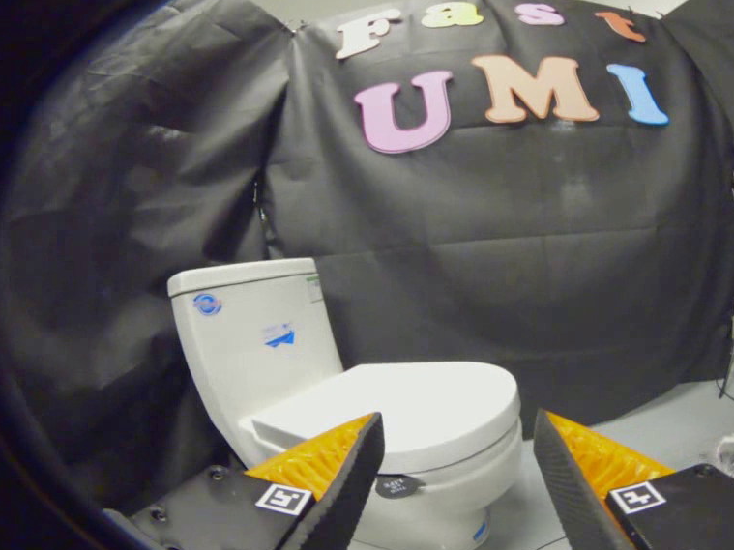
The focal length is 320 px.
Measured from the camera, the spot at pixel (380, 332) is 88 cm away.
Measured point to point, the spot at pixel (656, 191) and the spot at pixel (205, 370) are 113 cm apart.
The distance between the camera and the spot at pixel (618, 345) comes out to 63 cm.
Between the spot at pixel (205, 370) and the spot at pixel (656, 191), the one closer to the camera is the spot at pixel (205, 370).
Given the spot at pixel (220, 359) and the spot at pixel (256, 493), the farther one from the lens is the spot at pixel (220, 359).
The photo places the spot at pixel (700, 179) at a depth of 49 cm.
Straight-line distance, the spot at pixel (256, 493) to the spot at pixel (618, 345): 91 cm.
